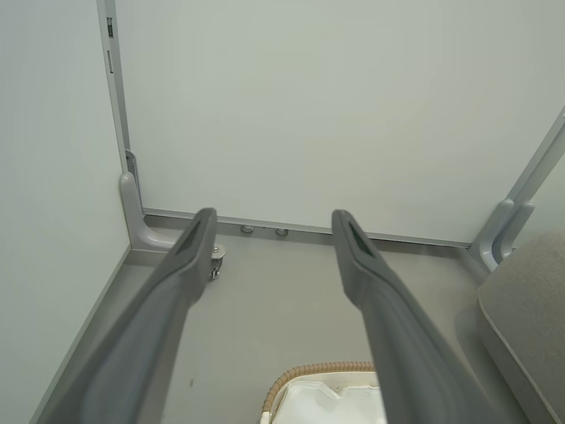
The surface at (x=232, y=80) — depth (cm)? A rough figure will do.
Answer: around 56 cm
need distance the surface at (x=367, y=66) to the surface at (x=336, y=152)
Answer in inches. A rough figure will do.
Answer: around 7 in
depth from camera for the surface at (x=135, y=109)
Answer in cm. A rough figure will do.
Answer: around 58 cm
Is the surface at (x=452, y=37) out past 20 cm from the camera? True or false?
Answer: true
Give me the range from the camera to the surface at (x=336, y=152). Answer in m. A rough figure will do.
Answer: around 0.67 m
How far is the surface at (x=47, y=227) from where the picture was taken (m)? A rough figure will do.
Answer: around 0.34 m
